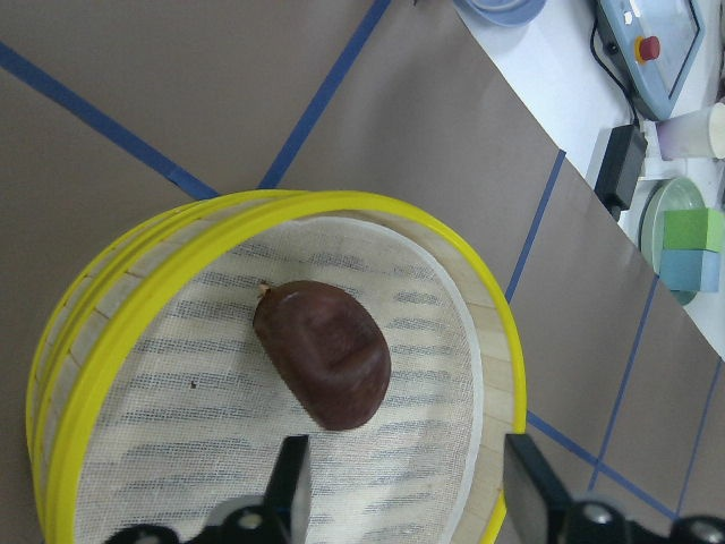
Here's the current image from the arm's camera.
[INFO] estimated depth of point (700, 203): 82.2 centimeters
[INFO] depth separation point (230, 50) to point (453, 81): 10.8 centimeters
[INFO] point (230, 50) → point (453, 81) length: 18.5 centimeters
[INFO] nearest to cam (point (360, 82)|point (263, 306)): point (263, 306)
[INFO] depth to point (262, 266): 22.5 centimeters
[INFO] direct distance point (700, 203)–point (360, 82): 70.1 centimeters
